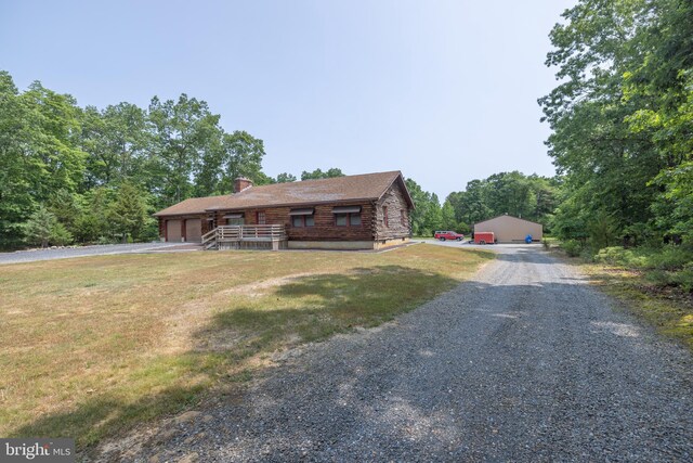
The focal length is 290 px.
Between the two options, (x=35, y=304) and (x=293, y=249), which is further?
(x=293, y=249)

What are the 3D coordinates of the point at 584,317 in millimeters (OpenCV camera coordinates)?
(5042, 1815, 6109)

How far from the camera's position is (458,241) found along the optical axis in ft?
143

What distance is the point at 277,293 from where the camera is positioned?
311 inches

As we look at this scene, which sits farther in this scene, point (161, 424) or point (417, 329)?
point (417, 329)

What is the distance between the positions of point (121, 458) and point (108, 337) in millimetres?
3336

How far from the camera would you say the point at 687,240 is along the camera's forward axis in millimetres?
9031

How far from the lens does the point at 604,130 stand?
47.6 ft

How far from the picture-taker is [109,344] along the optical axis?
468 centimetres

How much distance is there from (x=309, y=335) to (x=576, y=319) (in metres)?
5.51

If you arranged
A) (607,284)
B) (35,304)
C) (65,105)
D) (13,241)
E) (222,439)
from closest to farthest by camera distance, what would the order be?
(222,439)
(35,304)
(607,284)
(13,241)
(65,105)

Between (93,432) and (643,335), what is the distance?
787 centimetres

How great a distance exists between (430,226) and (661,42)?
2169 inches

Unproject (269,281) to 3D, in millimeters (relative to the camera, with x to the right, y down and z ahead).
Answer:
(-2566, 1651, 9547)

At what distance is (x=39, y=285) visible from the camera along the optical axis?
29.9ft

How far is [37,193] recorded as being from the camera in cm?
2725

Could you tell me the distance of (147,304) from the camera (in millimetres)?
6945

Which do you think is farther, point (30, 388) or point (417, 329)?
point (417, 329)

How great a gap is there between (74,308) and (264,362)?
569 cm

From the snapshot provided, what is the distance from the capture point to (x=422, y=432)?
2664 mm

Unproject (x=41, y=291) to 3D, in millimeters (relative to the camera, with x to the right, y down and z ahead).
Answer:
(-8864, 1732, 8375)

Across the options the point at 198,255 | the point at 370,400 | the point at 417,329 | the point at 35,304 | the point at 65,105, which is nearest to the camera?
the point at 370,400

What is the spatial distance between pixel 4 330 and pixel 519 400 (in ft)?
27.7
